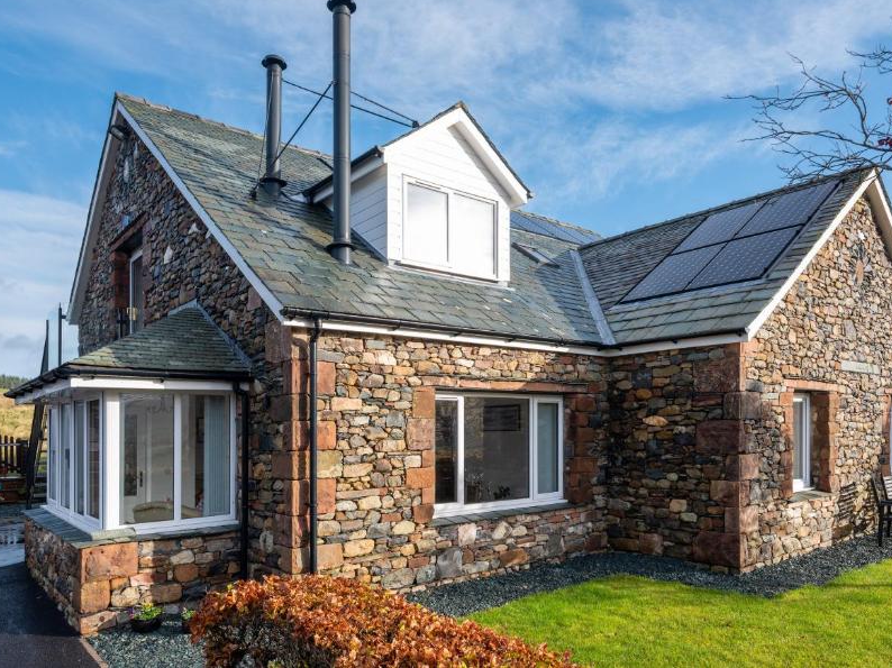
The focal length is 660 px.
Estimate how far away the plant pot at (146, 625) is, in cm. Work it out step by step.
Endpoints: (129, 623), (163, 620)
Real size ≈ 35.4 cm
Size in pixels = √((163 - 129)² + (623 - 620)²) = 34 px
Depth = focal length × real size / size in pixels = 660 × 35.4 / 34 = 687.2 cm
